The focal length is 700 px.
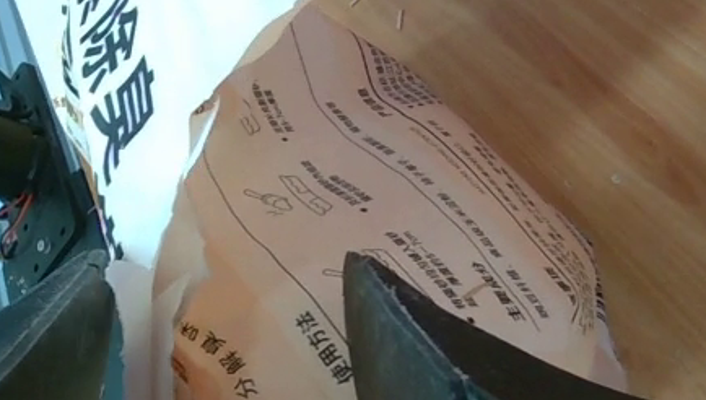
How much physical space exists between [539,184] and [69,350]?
0.208 m

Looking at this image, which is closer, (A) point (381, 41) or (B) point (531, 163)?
(B) point (531, 163)

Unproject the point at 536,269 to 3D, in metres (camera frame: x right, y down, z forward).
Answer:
(0.047, 0.018, 0.193)

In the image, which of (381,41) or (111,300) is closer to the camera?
(111,300)

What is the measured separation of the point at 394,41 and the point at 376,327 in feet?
0.757

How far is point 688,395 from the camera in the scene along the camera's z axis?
0.235 metres

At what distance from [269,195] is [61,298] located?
73mm

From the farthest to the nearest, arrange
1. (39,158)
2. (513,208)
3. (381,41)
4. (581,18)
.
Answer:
(39,158)
(381,41)
(581,18)
(513,208)

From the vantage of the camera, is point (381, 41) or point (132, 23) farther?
point (381, 41)

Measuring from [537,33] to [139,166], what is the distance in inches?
7.69

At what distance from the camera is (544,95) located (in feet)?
0.930

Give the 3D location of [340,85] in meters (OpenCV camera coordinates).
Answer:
(-0.004, -0.034, 0.211)

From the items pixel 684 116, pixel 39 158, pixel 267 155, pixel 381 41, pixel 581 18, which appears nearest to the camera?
pixel 267 155

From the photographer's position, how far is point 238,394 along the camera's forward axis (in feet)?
0.478

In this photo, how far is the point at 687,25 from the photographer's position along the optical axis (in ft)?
0.843

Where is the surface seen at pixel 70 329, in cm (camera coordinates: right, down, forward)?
(-4.5, 2.1, 10.6)

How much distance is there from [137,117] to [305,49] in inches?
3.18

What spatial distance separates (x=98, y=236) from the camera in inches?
17.63

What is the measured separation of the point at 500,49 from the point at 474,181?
11.3 cm

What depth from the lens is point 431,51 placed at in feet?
1.045

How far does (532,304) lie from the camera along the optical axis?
0.187 meters

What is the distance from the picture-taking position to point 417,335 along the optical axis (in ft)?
0.329

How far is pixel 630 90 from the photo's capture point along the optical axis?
264mm
